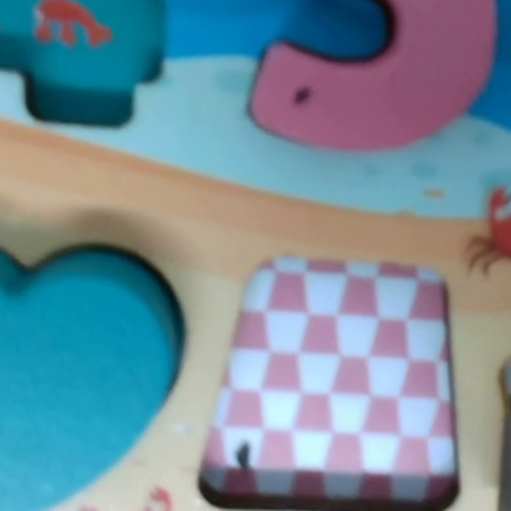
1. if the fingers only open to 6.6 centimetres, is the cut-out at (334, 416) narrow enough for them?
Yes
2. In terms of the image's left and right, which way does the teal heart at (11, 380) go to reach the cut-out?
Right
